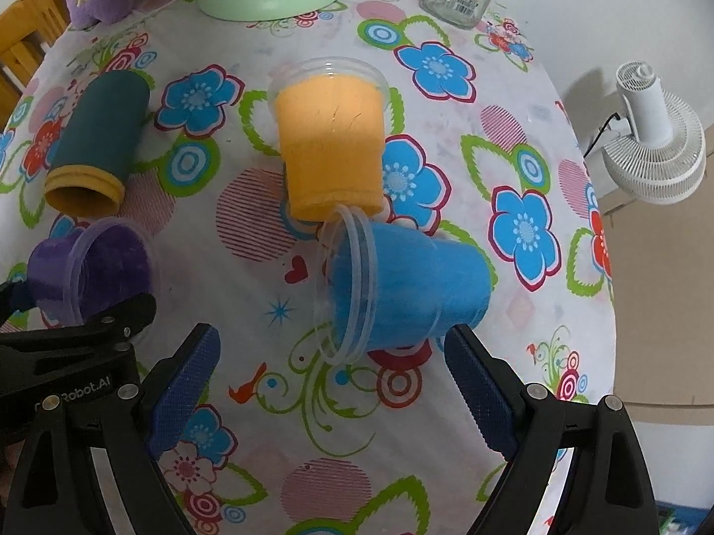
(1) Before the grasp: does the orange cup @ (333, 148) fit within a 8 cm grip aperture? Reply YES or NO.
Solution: YES.
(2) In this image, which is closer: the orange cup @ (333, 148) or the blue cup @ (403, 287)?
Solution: The blue cup.
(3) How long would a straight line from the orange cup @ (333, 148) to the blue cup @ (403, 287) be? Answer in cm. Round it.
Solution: About 8 cm.
